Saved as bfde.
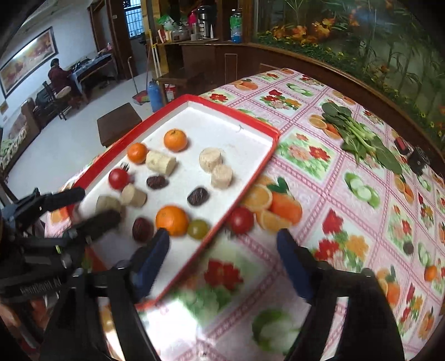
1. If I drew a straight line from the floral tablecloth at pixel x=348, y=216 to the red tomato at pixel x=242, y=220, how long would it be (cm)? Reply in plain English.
approx 16.1cm
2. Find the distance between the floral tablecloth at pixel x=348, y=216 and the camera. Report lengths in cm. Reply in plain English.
The depth is 19.2cm.
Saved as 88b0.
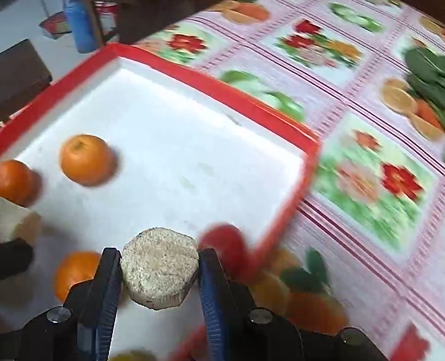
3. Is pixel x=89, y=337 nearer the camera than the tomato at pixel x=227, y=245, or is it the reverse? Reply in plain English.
The nearer one is pixel x=89, y=337.
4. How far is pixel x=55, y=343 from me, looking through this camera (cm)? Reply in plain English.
Close to 6.1cm.
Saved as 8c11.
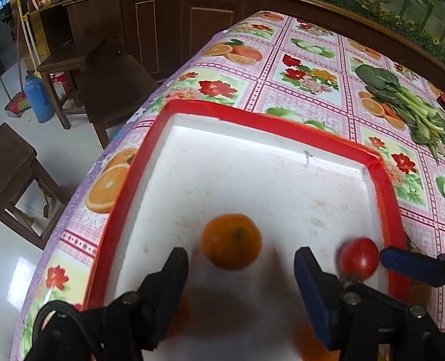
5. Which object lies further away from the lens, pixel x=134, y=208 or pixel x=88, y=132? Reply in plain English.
Pixel x=88, y=132 is further away.
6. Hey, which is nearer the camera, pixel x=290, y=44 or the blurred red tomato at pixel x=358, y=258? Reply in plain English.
The closer one is the blurred red tomato at pixel x=358, y=258.
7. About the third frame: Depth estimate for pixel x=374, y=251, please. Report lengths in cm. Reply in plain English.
Estimated at 13.5cm.
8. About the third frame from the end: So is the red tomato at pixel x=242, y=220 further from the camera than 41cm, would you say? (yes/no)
no
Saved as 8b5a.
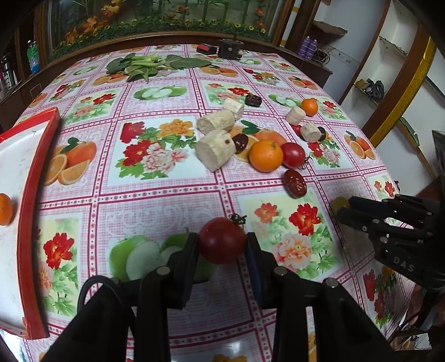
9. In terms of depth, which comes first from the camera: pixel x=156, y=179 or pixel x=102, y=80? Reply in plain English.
Pixel x=156, y=179, it seems.
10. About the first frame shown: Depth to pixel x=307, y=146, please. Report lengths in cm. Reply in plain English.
Depth: 27.0cm.
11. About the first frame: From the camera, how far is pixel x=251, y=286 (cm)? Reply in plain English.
I'd say 15.5cm.
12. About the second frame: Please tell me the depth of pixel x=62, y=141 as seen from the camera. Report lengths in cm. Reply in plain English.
That's 22.4cm.
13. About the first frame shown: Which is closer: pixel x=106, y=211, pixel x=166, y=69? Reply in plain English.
Going with pixel x=106, y=211.
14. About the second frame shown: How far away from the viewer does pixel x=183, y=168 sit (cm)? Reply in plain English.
21.6cm from the camera.
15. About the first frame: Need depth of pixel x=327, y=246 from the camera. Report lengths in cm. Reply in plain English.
Roughly 17.3cm from the viewpoint.
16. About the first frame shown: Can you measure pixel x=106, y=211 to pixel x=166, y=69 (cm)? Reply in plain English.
Around 213.7cm.
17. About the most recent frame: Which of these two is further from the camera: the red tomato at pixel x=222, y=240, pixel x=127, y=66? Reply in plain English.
I'd go with pixel x=127, y=66.
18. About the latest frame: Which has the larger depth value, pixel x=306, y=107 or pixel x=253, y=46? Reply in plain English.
It would be pixel x=253, y=46.
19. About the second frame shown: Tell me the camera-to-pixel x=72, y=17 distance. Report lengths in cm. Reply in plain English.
142.8cm from the camera.
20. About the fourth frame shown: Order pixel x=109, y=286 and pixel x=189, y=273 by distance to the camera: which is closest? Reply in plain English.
Pixel x=109, y=286, I think.
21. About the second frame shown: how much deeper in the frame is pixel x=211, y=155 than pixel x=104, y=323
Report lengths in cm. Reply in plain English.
About 14.6cm.
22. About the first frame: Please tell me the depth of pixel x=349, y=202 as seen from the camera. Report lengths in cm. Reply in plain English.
About 20.4cm.
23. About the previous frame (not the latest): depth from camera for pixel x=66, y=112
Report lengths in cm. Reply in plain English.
The camera is 116.1cm from pixel x=66, y=112.
